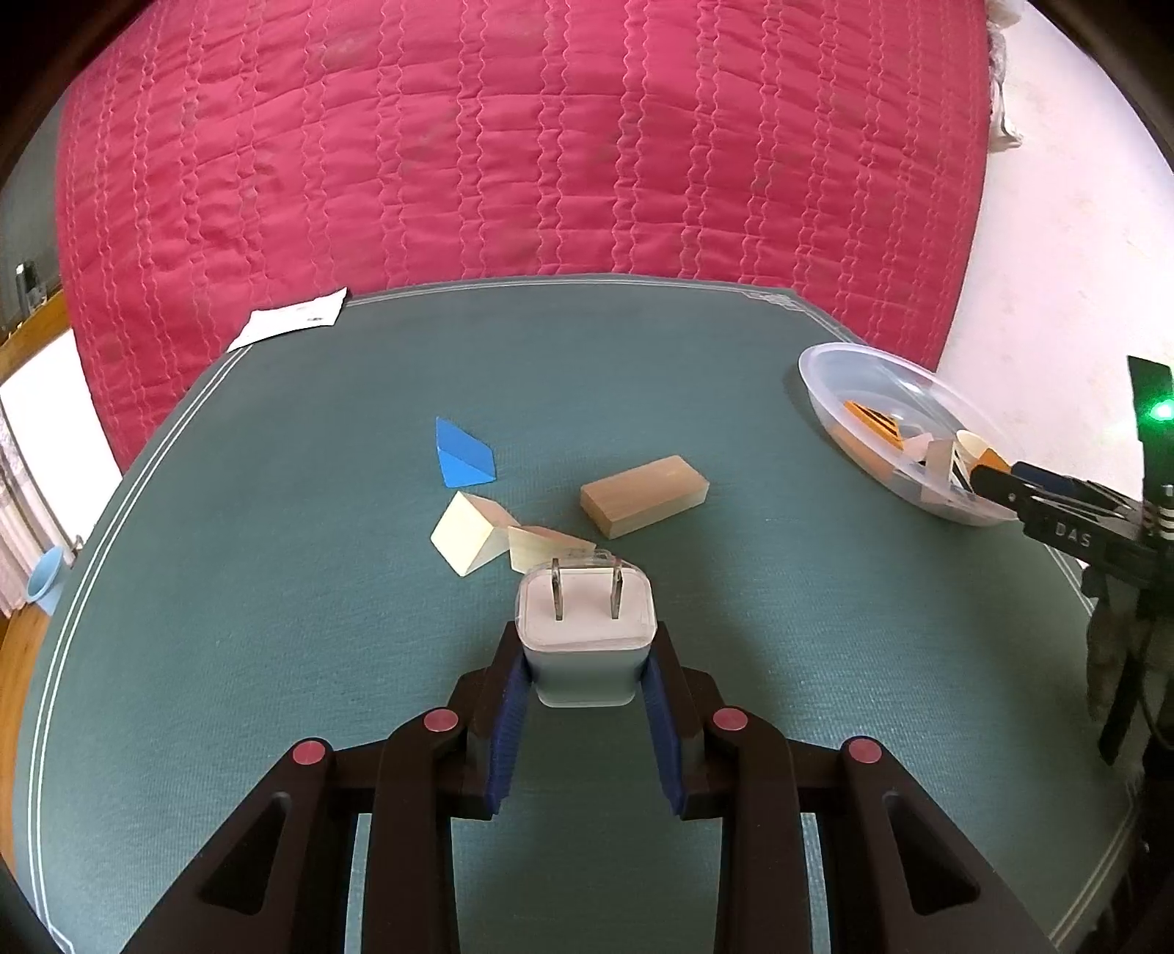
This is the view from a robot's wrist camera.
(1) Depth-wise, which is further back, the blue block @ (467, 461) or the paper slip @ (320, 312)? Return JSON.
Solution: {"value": "paper slip"}
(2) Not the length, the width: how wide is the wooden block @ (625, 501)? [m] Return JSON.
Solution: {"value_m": 0.029}
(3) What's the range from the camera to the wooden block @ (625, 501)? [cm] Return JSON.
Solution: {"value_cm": 20.8}
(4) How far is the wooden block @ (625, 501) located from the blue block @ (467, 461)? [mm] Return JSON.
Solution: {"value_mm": 82}
